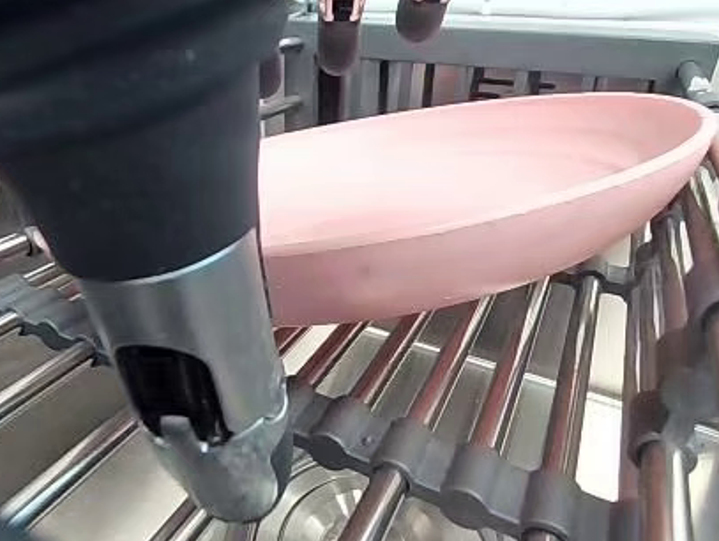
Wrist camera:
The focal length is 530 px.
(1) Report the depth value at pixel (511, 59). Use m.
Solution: The camera is 0.409 metres from pixel (511, 59).
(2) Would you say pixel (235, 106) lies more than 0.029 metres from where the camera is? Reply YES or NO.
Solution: YES.
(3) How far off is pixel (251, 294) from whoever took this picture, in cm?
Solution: Around 6.8 centimetres.
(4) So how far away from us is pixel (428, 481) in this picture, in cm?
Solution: Its depth is about 11.8 centimetres.
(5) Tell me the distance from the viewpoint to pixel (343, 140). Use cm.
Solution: 30.5 centimetres.
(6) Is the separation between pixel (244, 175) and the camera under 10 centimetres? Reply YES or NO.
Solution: YES.
